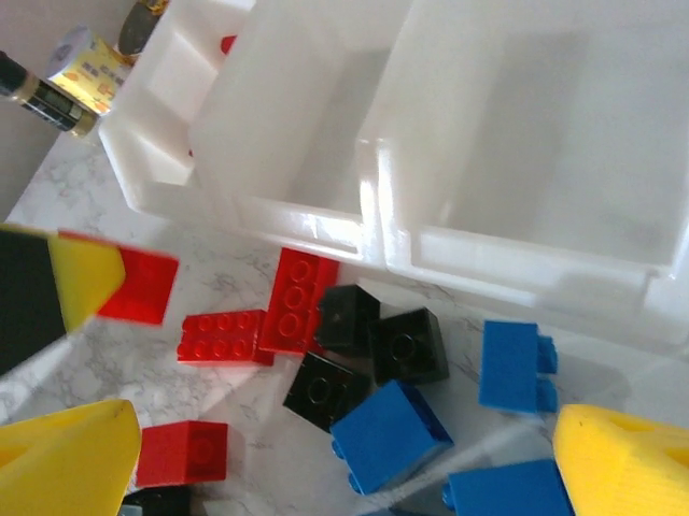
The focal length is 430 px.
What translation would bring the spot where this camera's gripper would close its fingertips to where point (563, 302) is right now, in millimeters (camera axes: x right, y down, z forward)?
(86, -20, 72)

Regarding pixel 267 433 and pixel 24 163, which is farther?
pixel 24 163

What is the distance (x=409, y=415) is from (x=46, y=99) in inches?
20.59

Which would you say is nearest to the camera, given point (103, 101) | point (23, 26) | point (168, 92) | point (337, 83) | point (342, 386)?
point (342, 386)

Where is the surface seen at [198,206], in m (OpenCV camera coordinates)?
(-0.098, -0.037, 0.286)

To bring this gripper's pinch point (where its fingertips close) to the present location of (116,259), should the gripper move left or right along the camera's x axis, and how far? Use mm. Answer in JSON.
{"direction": "left", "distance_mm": 90}

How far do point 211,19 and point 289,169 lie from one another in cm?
15.9

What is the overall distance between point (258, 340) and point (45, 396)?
239 millimetres

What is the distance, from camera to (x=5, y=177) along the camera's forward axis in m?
0.564

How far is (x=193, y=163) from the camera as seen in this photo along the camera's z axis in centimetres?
37.1

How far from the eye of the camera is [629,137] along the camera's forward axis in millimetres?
207

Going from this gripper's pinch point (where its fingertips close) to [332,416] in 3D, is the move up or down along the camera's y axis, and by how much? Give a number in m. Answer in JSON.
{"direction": "down", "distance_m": 0.039}

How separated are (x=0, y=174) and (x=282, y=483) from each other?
58.9 centimetres

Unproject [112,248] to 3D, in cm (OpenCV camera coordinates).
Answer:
(-9.0, -0.5, 16.4)

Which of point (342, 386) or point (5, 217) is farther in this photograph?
point (5, 217)

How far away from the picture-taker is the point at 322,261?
0.242 meters

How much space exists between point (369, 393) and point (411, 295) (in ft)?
0.188

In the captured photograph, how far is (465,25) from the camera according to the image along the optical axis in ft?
0.694

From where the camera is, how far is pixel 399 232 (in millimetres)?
194

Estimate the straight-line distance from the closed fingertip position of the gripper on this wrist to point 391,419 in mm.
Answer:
96

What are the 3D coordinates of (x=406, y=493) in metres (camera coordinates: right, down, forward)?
(0.029, 0.109, 0.197)

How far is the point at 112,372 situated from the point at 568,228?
0.330 metres

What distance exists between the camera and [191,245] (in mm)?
338

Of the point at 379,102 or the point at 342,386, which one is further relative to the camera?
the point at 342,386

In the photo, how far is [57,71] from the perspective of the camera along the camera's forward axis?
1.493ft

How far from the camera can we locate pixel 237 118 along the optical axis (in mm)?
253

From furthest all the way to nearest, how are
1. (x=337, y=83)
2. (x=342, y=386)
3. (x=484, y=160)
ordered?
1. (x=337, y=83)
2. (x=484, y=160)
3. (x=342, y=386)
